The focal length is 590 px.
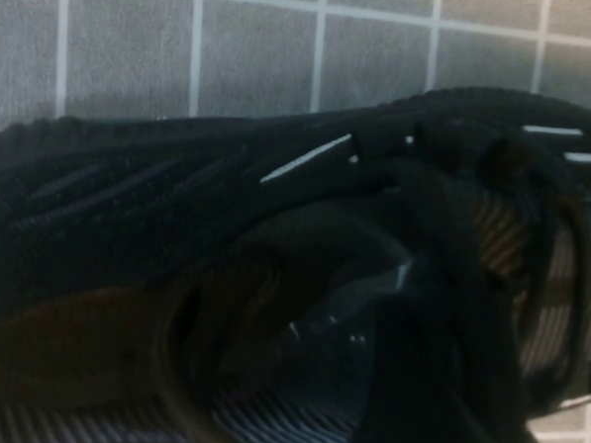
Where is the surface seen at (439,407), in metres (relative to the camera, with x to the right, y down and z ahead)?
(0.019, 0.024, 0.078)

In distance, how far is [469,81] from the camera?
20.9 centimetres

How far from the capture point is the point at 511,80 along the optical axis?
212 millimetres

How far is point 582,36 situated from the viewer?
0.709ft

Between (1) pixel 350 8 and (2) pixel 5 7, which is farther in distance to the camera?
(1) pixel 350 8

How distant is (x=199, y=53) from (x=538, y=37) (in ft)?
0.386

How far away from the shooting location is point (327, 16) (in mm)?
196

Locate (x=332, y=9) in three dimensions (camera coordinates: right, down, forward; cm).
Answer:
(1.2, -6.9, 19.6)

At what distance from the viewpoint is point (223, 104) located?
19.1 centimetres

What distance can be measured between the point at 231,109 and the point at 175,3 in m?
0.036

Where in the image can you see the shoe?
[222,186]

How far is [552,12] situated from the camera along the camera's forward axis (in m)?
0.213

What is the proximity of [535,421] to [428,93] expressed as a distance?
0.423 feet

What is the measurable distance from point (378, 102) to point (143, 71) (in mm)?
77

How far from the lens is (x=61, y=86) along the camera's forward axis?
180 millimetres

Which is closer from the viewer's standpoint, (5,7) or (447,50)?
(5,7)

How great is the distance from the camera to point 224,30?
18.9cm

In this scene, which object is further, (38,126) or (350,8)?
(350,8)
